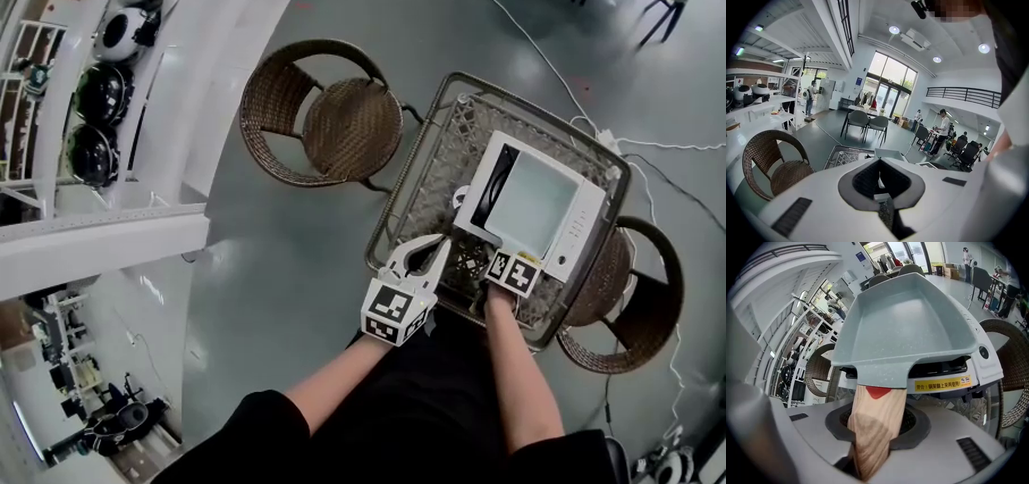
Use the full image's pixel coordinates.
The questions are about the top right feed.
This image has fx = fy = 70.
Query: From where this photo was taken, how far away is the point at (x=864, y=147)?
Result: 1.59 m
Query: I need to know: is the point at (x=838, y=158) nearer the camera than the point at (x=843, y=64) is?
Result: Yes
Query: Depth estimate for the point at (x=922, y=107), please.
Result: 5.02 m
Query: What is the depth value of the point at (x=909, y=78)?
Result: 4.51 m
